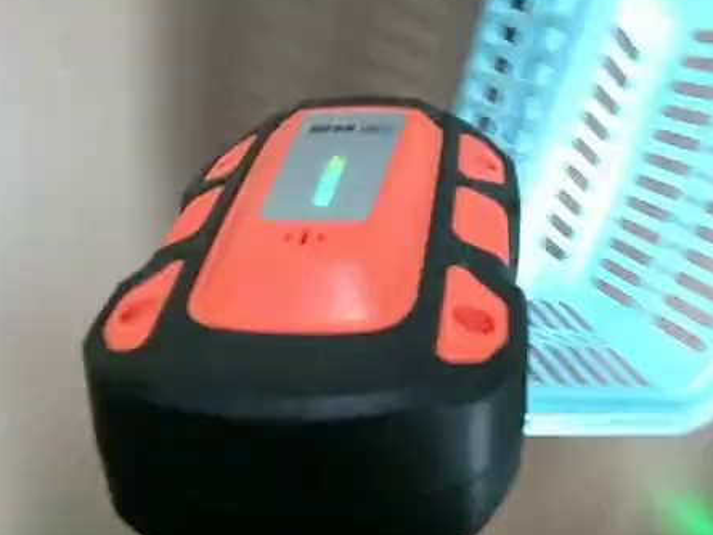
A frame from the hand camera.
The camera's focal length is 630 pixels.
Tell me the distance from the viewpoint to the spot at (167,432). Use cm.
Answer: ~7.2 cm
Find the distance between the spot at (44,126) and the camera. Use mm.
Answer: ~412 mm
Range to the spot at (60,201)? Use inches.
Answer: ~17.0 in
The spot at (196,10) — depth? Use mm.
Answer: ~412 mm
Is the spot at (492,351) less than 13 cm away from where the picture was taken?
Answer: yes
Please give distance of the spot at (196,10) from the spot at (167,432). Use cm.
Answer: ~39.3 cm
